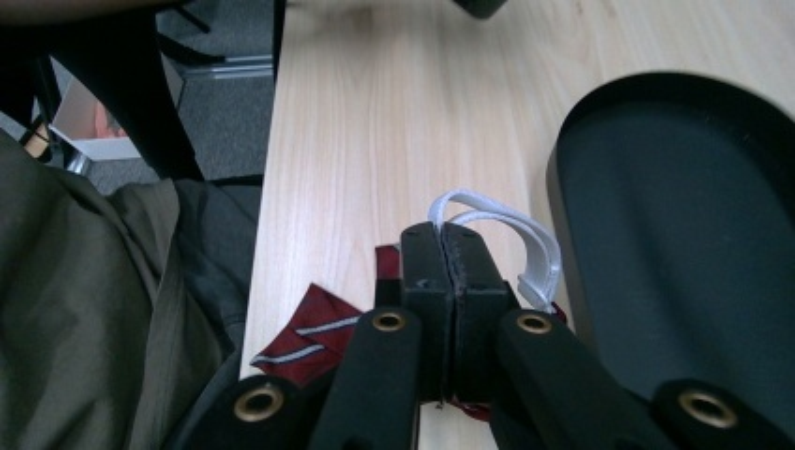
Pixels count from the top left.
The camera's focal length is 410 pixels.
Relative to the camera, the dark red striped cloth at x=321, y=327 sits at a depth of 9.8 inches.
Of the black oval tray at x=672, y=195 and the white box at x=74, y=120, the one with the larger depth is the white box.
